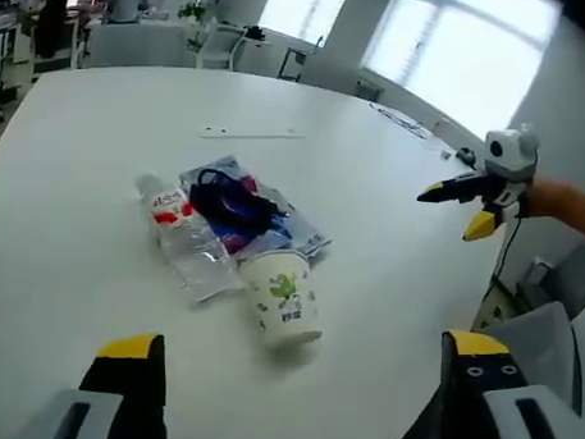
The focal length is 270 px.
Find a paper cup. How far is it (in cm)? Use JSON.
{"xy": [277, 279], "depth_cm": 23.5}
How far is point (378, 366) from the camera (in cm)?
26.1
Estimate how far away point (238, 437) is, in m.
0.161
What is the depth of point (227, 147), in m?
0.494
